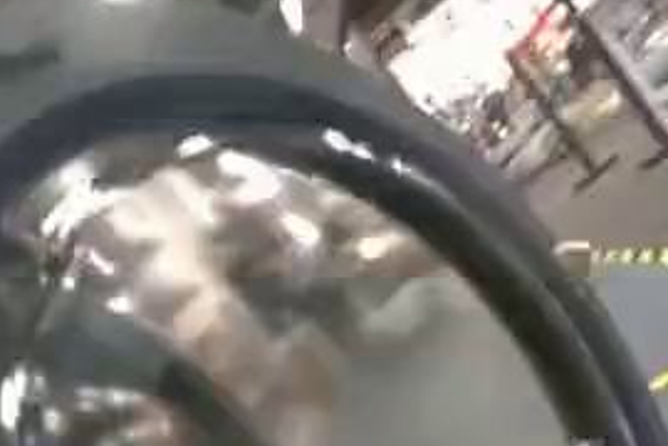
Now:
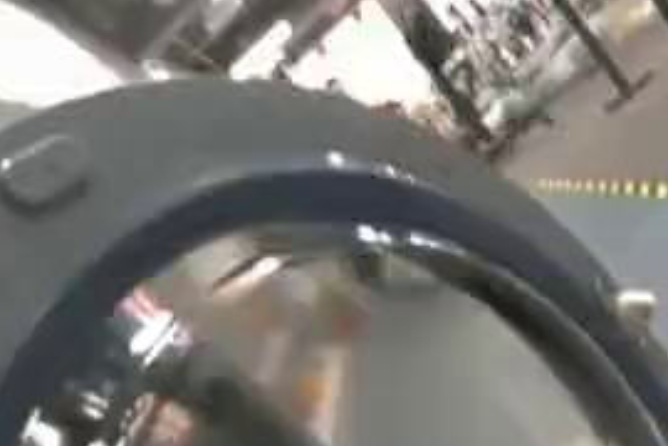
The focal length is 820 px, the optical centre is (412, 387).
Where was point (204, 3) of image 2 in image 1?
hidden
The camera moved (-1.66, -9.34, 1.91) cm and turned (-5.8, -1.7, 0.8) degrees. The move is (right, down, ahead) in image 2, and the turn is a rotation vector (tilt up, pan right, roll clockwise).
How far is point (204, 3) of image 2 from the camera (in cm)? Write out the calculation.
In image 1: hidden, so can't triangulate
Estimated depth ≈ 724.6 cm
